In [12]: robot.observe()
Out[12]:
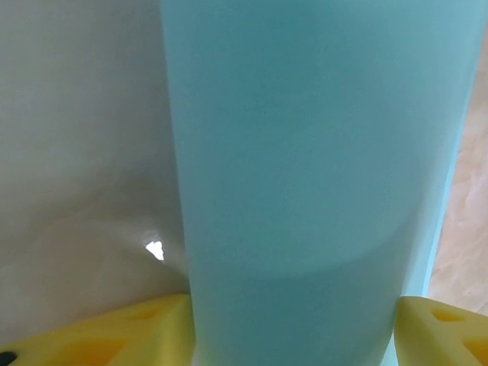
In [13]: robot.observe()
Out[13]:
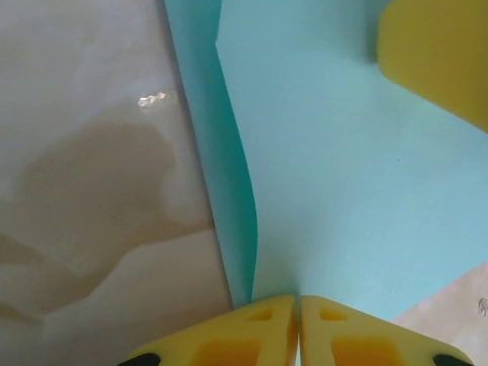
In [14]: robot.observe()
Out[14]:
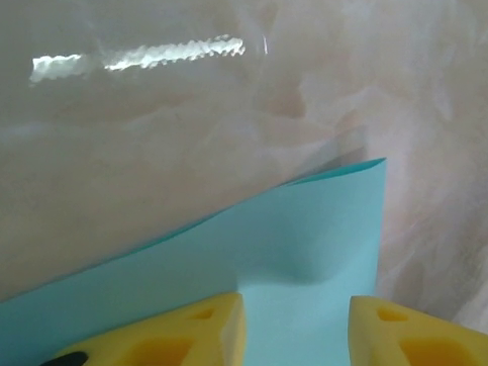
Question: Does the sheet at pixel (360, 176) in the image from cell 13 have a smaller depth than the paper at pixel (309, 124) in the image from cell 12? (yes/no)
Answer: No.

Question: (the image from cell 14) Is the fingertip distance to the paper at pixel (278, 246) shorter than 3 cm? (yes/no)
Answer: Yes.

